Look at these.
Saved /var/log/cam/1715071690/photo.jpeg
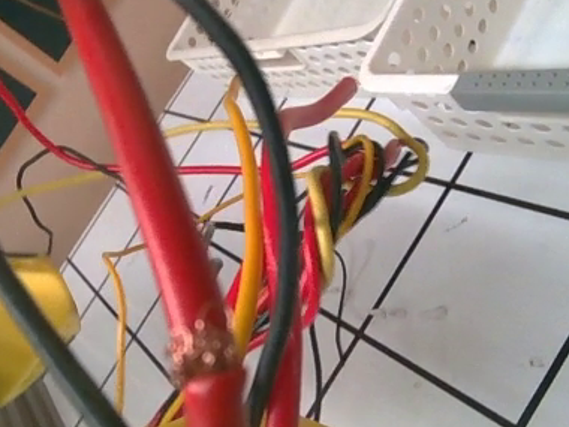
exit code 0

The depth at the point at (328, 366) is 341 mm.
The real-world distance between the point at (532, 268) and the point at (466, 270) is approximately 33 mm.
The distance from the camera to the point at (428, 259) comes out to 335 mm.
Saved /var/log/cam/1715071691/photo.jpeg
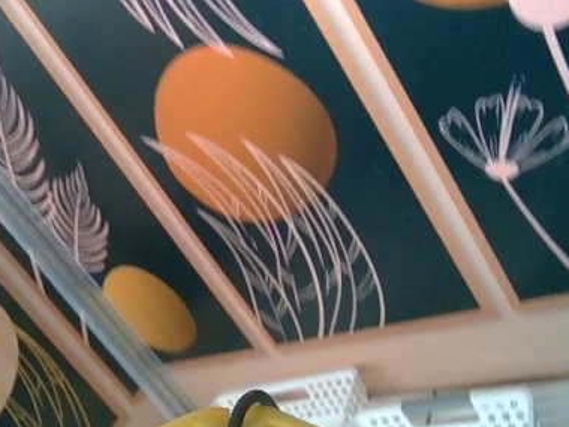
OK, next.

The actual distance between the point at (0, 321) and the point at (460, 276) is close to 652 mm.
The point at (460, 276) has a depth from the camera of 693 mm.
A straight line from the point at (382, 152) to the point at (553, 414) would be 347 mm long.
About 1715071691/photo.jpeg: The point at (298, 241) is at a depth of 751 mm.
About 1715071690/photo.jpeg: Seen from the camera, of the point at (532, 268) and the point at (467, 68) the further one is the point at (467, 68).
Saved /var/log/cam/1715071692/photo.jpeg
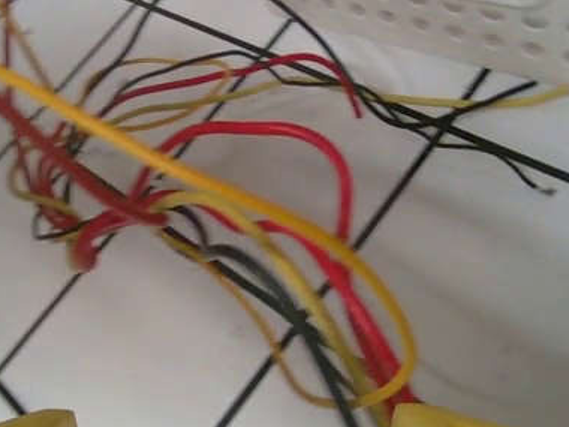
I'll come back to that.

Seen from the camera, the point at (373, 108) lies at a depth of 262 mm.
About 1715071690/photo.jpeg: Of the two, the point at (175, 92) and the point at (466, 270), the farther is the point at (175, 92).
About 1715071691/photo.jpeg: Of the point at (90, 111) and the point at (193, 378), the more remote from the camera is the point at (193, 378).
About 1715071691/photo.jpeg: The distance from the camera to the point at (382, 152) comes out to 638 mm.
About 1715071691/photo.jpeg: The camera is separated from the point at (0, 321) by 850 mm.
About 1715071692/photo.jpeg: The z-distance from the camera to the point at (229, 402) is 219 mm.
